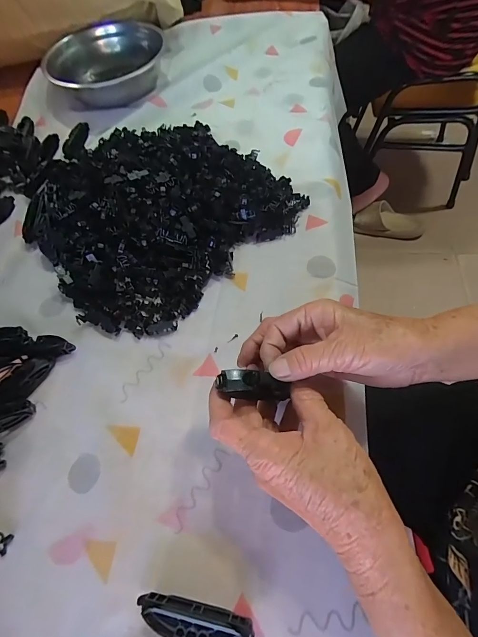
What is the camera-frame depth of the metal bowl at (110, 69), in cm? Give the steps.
Edges: (41, 64), (159, 64)
True size across the view ≈ 20.4 cm
Size in pixels = 159 - 41 = 118 px
Focal length ≈ 330 px
Depth = focal length × true size / size in pixels = 330 × 20.4 / 118 = 57.1 cm
